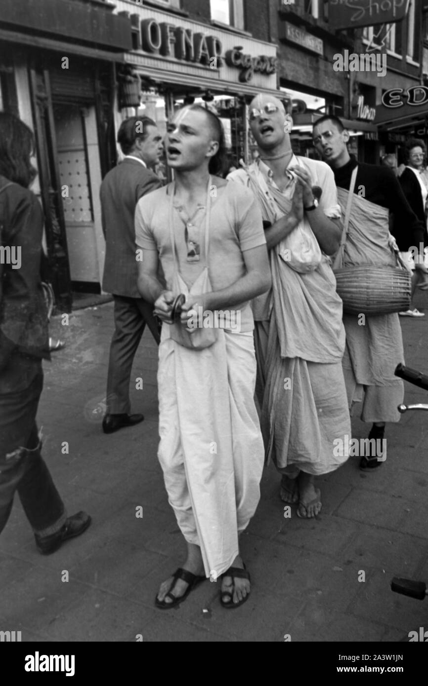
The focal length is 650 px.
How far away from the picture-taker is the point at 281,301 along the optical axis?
3033 mm

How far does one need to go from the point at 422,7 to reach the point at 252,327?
24622 millimetres

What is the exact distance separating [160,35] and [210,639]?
29.7 ft

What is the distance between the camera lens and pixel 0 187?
228cm

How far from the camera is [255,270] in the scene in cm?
255

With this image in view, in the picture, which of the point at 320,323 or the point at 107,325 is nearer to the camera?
the point at 320,323

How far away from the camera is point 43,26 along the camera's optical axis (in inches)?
278

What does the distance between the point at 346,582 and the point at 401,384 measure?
1406mm

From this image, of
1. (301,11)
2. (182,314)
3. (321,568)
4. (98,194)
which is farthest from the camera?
(301,11)

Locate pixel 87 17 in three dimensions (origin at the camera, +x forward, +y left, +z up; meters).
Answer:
(7.70, 1.49, 3.84)

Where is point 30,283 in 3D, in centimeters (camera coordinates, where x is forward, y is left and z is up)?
(242, 68, 22)

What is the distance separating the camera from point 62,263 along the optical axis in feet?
26.6

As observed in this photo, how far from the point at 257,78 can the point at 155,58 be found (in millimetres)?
3757

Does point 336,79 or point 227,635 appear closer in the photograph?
point 227,635

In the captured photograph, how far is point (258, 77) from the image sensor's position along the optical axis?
12828 mm

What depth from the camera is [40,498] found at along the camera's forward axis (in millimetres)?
2887

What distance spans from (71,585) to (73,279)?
7116mm

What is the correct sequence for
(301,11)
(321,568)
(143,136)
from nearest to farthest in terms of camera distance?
(321,568)
(143,136)
(301,11)

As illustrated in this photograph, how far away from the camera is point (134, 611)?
8.40ft

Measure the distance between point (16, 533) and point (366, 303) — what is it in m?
2.11

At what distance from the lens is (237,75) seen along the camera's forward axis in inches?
472

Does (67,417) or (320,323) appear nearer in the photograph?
(320,323)

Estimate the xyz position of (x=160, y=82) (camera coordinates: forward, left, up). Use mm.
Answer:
(9805, 797, 3909)
